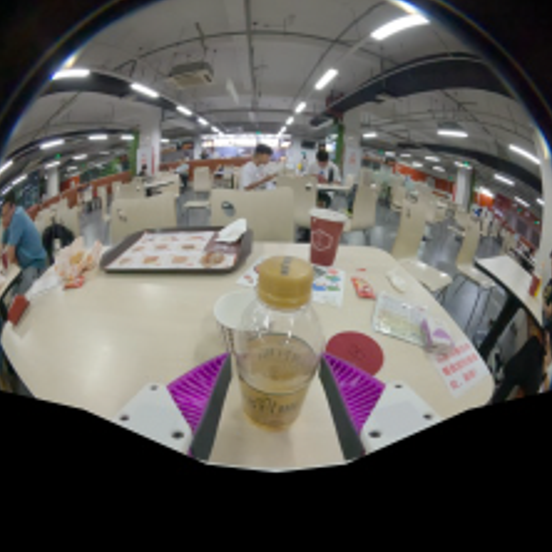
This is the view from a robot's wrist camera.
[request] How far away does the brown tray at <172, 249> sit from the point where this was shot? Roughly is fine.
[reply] 54 centimeters
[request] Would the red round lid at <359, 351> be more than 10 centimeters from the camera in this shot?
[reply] yes
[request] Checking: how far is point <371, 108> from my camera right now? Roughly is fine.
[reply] 420 centimeters
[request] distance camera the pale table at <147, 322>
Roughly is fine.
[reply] 31 centimeters
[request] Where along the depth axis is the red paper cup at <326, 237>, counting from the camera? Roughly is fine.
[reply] 48 centimeters
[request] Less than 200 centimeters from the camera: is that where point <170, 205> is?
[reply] yes
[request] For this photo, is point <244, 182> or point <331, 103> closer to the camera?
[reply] point <244, 182>
